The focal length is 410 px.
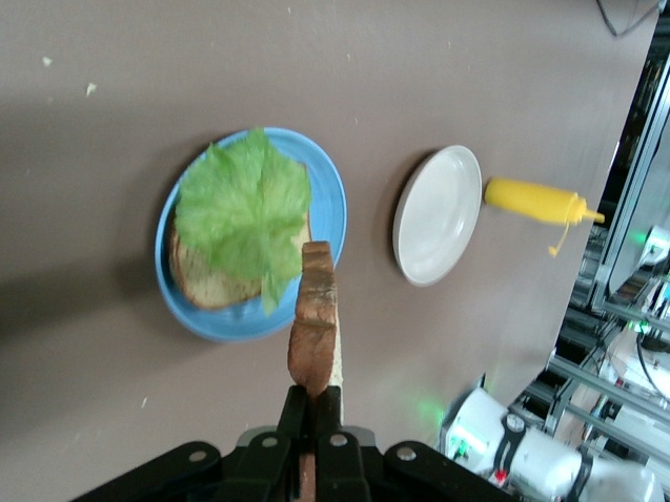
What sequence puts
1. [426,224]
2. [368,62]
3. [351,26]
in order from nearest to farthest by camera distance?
[351,26], [368,62], [426,224]

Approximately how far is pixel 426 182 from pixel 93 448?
0.48 meters

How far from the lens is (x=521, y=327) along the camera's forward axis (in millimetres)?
1131

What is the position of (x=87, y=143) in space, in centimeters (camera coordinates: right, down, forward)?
(-17.1, -7.5, 28.2)

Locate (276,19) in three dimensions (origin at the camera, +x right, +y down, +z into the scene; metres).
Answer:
(-0.050, -0.198, 0.349)

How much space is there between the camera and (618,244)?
1.93 meters

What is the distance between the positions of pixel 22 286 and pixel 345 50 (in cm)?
34.5

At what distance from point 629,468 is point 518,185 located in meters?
0.65

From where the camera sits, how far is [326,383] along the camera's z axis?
0.15 m

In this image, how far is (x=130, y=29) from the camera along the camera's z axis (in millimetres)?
279

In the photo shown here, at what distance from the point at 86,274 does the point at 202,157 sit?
0.12m

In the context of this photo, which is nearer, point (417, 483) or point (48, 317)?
point (417, 483)

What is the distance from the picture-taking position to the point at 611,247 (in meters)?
1.95

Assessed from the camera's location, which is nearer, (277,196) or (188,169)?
(188,169)

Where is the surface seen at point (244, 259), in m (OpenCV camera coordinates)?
(-0.078, 0.008, 0.353)

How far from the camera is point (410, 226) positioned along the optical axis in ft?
1.89

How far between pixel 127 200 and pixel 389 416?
600 millimetres

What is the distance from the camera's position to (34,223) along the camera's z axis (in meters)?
0.28

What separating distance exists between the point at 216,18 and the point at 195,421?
37.8cm

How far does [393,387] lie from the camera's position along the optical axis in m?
0.71

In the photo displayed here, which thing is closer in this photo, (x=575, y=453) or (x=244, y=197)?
(x=244, y=197)

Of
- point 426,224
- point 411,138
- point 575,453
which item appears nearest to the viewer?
point 411,138

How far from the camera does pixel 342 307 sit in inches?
21.01
